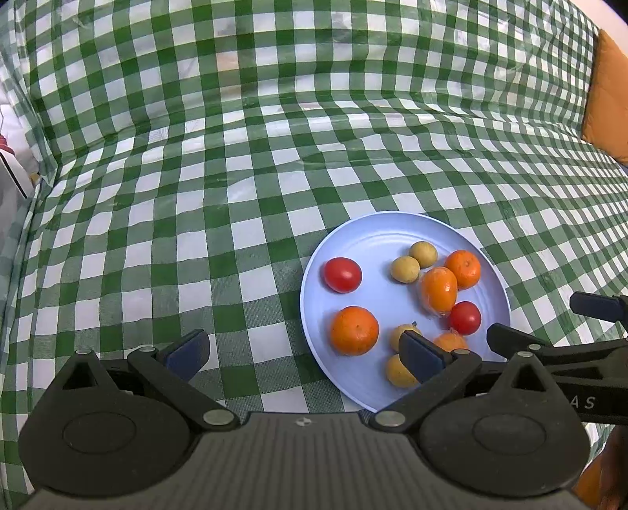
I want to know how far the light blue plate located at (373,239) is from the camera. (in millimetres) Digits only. 283
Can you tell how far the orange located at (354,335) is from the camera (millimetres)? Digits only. 207
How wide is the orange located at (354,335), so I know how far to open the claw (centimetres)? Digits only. 3.7
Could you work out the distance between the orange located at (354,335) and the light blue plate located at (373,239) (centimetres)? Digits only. 11.2
